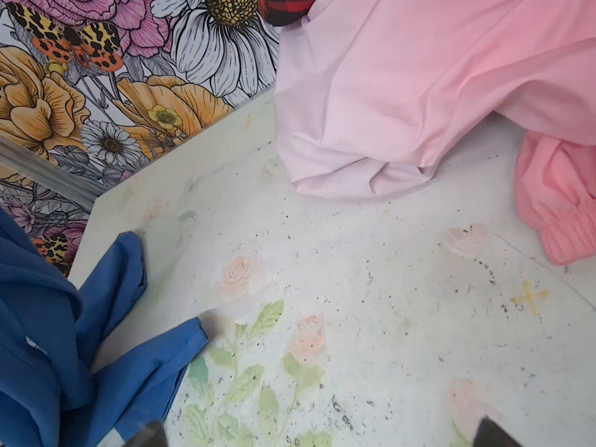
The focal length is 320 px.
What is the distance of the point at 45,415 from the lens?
37.1cm

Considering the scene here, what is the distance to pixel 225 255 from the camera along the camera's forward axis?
46.1cm

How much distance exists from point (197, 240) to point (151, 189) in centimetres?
24.8

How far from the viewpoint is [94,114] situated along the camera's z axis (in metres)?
0.71

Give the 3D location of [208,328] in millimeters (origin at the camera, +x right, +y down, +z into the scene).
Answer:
(-115, 130, 415)

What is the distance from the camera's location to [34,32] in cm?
58.0

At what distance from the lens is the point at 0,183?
76.9cm

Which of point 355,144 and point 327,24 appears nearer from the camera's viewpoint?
point 355,144

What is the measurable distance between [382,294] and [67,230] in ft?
2.80

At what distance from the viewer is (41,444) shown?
15.39 inches

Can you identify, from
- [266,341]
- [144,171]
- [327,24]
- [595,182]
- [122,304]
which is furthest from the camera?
[144,171]

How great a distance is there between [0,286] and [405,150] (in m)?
0.43

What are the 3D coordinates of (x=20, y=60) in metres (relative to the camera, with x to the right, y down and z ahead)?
(-0.481, -0.263, 0.620)

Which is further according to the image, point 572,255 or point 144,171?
point 144,171

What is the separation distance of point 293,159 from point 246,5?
0.30 metres

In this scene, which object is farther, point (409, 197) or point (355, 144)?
point (409, 197)

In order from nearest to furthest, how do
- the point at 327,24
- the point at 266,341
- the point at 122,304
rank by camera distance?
the point at 327,24
the point at 266,341
the point at 122,304

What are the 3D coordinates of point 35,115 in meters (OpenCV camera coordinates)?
(-0.533, -0.203, 0.716)

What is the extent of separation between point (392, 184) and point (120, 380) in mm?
425

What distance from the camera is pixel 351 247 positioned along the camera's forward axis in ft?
1.12

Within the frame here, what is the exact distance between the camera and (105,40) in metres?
0.58

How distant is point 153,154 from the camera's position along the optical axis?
796mm

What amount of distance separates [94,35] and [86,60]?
0.06 meters
